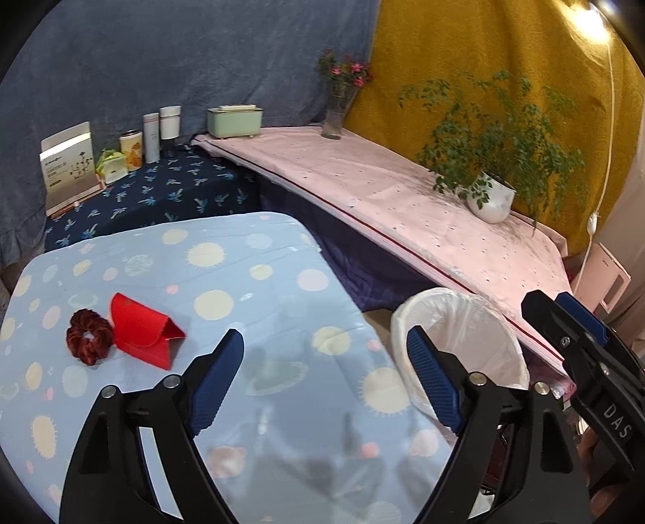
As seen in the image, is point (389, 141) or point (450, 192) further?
point (389, 141)

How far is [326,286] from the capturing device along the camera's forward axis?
37.2 cm

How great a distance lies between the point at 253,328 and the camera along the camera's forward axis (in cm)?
29.3

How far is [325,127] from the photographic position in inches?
40.80

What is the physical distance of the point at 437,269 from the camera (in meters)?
0.426

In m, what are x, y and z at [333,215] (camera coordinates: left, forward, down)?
(-0.022, 0.525, -0.099)

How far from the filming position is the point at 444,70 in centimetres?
67.2

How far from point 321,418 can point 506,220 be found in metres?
0.928

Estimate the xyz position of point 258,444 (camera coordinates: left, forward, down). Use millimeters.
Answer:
(63, 187, 178)

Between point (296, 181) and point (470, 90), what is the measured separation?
0.786 meters

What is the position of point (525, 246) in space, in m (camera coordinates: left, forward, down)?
(-0.655, 0.608, -0.049)

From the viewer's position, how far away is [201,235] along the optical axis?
0.408 m

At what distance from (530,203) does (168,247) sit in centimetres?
83.2

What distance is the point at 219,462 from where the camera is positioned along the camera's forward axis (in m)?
0.162

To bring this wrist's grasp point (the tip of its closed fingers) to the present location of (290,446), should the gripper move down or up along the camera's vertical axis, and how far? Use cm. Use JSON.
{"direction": "down", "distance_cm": 14.7}

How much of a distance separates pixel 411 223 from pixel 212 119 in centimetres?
76.8

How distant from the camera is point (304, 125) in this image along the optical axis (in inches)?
45.39

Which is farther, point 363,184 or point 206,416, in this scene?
point 363,184

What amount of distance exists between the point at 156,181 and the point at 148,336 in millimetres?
603

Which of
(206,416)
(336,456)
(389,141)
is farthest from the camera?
(389,141)

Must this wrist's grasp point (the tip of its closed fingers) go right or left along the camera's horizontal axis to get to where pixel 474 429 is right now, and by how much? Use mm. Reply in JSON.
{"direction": "right", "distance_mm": 42}

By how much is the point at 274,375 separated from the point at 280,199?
657mm

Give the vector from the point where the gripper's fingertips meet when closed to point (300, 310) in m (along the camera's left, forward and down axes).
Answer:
(0.031, 0.197, 0.031)

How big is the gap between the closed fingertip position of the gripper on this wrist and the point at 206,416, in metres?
0.078

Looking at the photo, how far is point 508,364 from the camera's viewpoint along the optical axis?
0.313 m

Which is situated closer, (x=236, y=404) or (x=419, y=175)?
(x=236, y=404)

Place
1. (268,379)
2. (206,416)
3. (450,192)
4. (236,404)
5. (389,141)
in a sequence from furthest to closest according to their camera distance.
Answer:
(389,141)
(450,192)
(268,379)
(236,404)
(206,416)
